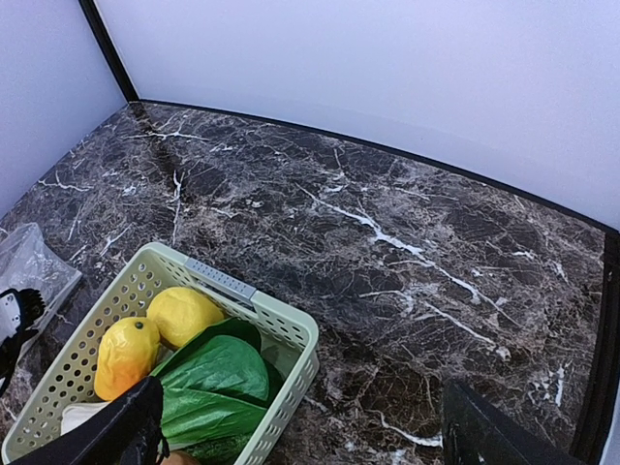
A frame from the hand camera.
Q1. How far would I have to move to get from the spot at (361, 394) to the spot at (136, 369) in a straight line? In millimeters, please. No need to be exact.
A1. 202 mm

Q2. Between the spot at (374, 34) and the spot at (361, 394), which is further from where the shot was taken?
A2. the spot at (374, 34)

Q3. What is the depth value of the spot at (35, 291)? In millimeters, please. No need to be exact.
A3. 298 mm

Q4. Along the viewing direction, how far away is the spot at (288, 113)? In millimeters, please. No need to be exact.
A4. 571 mm

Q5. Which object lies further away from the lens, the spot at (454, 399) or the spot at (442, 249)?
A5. the spot at (442, 249)

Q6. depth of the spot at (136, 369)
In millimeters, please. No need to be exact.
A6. 251 mm

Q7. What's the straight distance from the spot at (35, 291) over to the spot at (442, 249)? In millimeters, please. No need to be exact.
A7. 474 mm

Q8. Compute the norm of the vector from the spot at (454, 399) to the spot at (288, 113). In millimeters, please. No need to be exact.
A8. 559 mm

